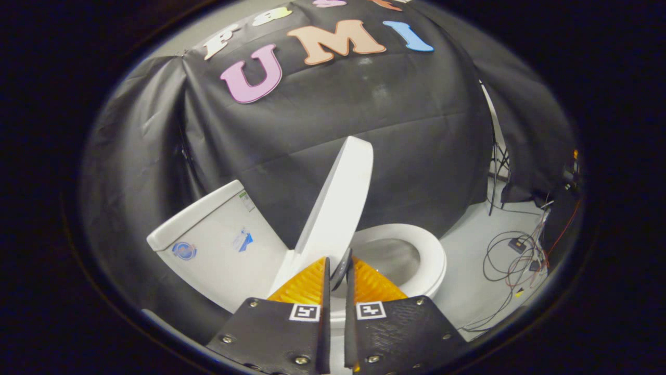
The toilet lid @ 338,203 appears at a camera distance of 13.9 centimeters.
In this image, the depth of point 437,246 is roughly 32.4 centimeters.
The camera sees point 401,199 at a depth of 70.3 centimeters.
Judging by eye, point 335,81 is 52.4 centimeters from the camera.
distance from point 474,180 to point 455,151 is roughly 24.3 centimeters
